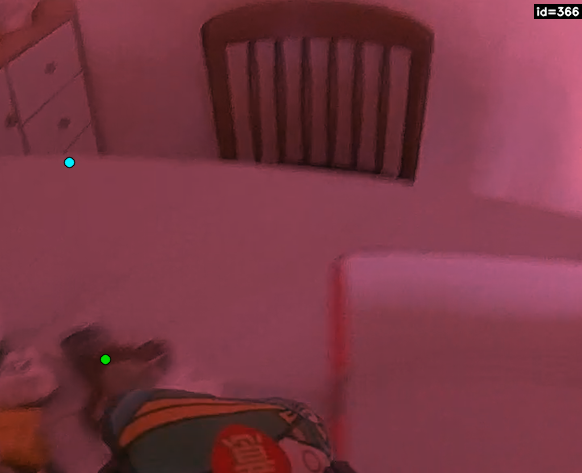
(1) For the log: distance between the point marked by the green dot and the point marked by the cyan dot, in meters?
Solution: 0.385
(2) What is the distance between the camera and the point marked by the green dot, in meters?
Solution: 0.385
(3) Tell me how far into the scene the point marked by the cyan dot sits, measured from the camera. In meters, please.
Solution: 0.696
